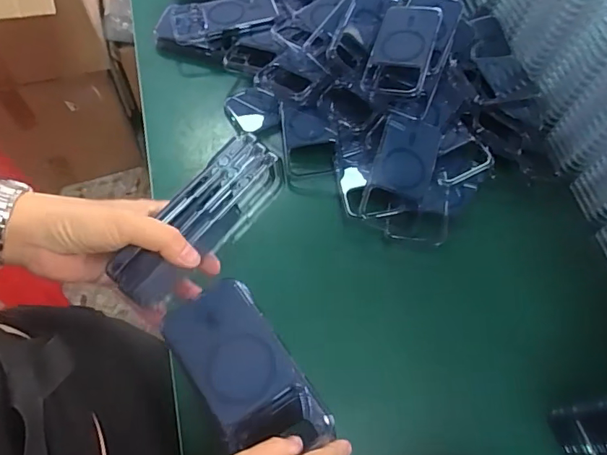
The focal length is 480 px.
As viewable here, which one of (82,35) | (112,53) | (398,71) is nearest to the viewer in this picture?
(398,71)

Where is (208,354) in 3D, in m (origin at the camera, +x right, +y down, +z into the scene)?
(-0.074, 0.099, 0.377)

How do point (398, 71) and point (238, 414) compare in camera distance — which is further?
point (398, 71)

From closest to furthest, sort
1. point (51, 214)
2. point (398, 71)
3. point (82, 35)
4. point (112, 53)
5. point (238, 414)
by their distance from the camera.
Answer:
point (51, 214), point (238, 414), point (398, 71), point (82, 35), point (112, 53)

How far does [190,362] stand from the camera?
0.375 m

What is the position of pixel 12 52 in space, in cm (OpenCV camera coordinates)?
(-60.7, -36.6, 101.0)

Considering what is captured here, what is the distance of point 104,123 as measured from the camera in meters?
1.261

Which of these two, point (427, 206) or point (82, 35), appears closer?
point (427, 206)

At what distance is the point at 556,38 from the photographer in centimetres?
64.8

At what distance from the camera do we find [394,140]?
2.040ft

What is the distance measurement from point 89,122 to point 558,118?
108.3 cm

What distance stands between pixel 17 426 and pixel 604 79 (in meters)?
0.694

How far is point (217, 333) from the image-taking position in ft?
1.260

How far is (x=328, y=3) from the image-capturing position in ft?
2.207

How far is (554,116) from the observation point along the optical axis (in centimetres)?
67.6

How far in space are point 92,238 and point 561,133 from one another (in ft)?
2.051

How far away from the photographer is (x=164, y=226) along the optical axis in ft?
1.092

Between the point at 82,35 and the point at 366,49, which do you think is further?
the point at 82,35

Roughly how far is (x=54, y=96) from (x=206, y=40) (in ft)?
2.344

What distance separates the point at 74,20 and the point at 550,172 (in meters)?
0.927

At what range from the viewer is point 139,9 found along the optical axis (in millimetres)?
1067

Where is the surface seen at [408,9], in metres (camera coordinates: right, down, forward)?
(0.138, -0.285, 0.634)

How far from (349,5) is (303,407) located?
52.1cm
